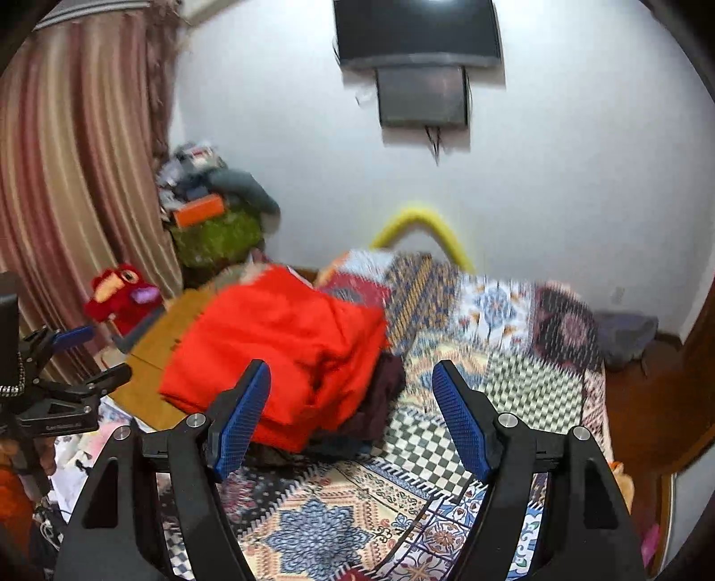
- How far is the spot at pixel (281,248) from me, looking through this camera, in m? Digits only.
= 1.698
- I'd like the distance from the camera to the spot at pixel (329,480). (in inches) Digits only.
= 12.5
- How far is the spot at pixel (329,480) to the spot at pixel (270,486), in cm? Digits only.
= 8.8
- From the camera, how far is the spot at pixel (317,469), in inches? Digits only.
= 13.0
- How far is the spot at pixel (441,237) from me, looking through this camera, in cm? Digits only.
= 124.0
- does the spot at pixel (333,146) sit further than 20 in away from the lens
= yes
